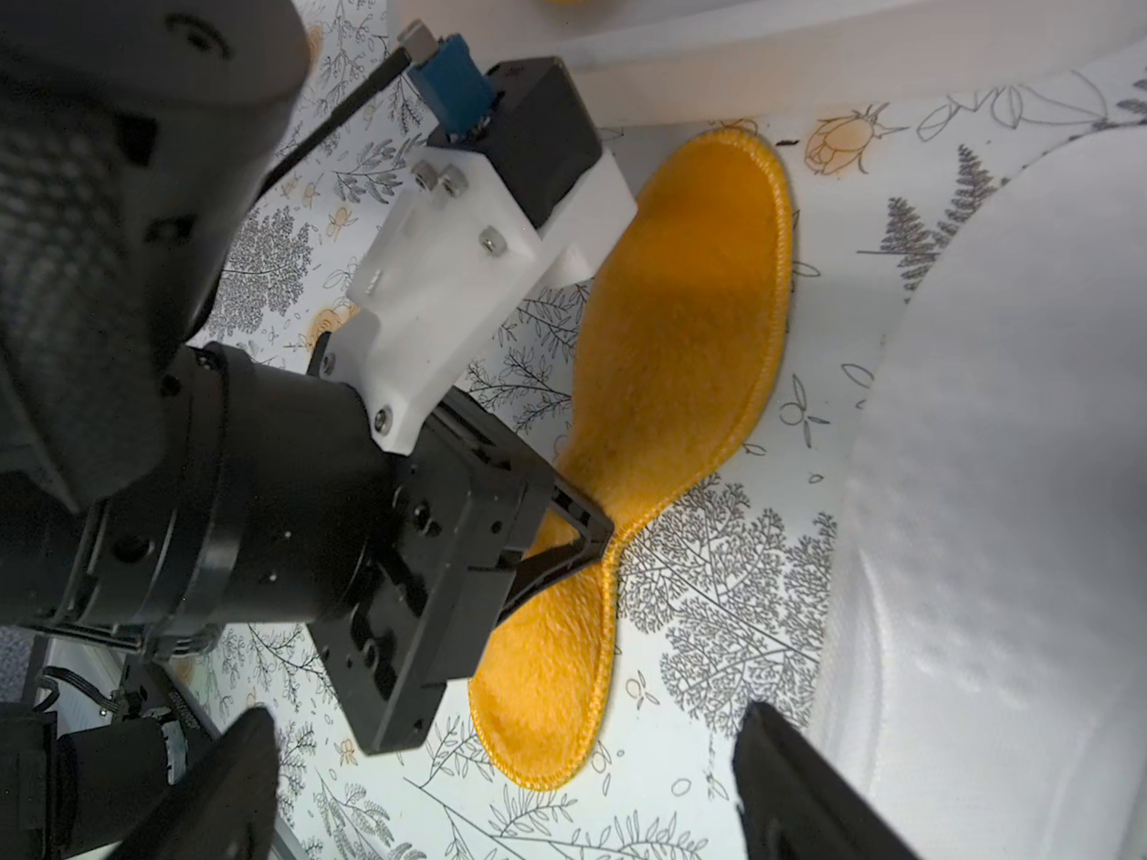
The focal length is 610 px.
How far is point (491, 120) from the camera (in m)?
0.139
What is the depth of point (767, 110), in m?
0.194
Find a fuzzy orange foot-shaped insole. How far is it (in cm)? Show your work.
Location: (689, 296)
Opposite edges: (543, 788), (745, 132)
Span in the image = √((745 - 543)² + (788 - 132)²) = 686 px
Real span ≈ 22.5 cm
Depth = focal length × real span / span in the image = 610 × 22.5 / 686 = 20.0 cm
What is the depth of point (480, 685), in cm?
24.8
